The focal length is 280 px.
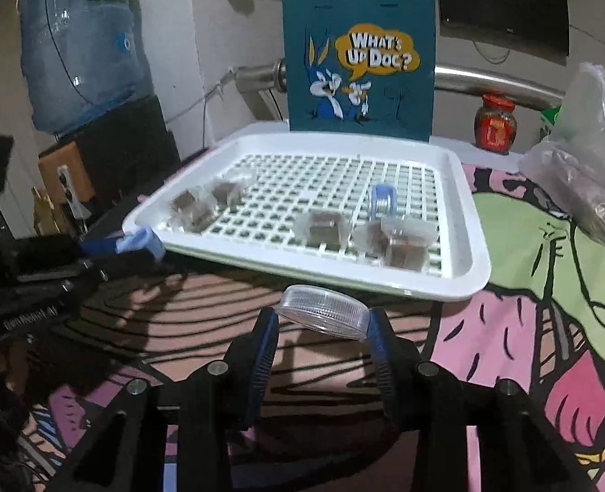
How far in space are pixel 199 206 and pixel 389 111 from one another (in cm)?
34.7

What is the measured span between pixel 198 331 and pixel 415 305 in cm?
15.3

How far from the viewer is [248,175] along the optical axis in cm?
33.9

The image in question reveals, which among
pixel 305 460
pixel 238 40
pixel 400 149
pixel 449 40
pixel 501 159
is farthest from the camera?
pixel 449 40

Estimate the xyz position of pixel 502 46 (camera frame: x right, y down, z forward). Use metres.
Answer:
(1.039, -1.068, 0.903)

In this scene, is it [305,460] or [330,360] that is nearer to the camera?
[305,460]

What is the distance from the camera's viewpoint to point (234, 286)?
0.213 metres

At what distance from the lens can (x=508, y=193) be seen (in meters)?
0.278

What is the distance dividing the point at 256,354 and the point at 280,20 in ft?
2.959

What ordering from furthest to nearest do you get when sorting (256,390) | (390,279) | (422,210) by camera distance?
(422,210) → (390,279) → (256,390)

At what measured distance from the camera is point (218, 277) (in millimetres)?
222

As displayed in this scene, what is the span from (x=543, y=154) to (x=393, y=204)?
10.28 inches

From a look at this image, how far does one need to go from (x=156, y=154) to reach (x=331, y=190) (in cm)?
43.1

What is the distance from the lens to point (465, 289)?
5.58 inches

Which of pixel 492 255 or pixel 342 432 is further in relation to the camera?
pixel 492 255

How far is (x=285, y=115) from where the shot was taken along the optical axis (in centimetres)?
76.4

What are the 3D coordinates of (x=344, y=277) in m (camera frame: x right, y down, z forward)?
(0.024, 0.018, 0.159)

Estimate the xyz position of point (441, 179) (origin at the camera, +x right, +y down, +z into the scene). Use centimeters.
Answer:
(16.3, -7.9, 29.4)

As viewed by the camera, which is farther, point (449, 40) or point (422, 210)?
point (449, 40)

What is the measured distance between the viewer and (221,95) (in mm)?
535

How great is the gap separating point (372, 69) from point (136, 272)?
1.458ft

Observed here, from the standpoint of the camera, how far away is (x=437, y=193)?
0.895ft

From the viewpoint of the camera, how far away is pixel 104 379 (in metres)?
0.148
